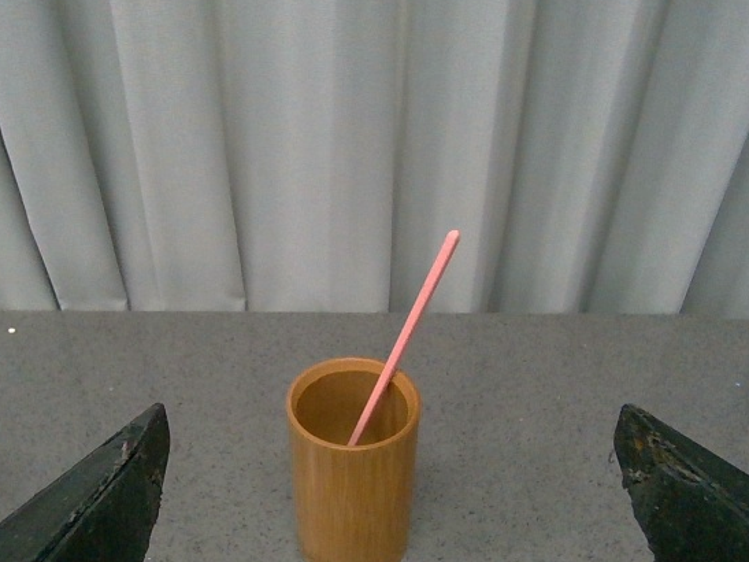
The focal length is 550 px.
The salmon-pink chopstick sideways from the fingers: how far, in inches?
2.4 to the right
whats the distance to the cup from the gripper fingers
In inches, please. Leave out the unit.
8.9
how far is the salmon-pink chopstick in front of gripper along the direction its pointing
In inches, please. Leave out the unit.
8.8
